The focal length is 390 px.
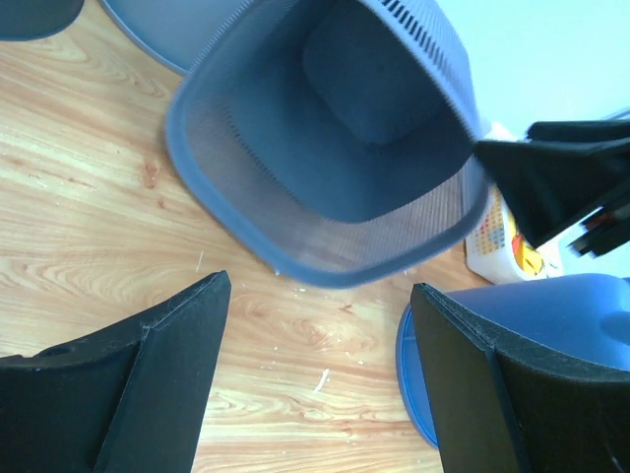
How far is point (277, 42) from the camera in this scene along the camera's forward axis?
359mm

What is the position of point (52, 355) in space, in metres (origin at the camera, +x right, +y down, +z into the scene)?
(-0.050, 0.021, 0.071)

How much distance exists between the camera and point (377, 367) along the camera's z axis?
1.671 ft

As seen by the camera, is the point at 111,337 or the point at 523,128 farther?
the point at 523,128

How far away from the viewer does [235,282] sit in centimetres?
40.1

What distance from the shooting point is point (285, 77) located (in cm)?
42.8

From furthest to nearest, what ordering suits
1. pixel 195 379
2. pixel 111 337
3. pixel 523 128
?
pixel 523 128 > pixel 195 379 > pixel 111 337

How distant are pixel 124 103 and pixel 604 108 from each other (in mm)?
946

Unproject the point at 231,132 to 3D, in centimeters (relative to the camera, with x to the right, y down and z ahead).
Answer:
(-9.5, -11.5, 41.0)

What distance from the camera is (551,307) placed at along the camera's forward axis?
439 millimetres

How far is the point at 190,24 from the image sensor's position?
13.87 inches

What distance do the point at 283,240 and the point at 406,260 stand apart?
0.453 feet

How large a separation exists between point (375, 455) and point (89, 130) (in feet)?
1.542

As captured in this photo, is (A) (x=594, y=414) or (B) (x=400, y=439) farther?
(B) (x=400, y=439)

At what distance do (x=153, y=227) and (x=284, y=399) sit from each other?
0.721ft

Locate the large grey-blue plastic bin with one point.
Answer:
(335,148)

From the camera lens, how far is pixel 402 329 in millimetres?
557

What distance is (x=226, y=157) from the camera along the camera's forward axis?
1.330ft
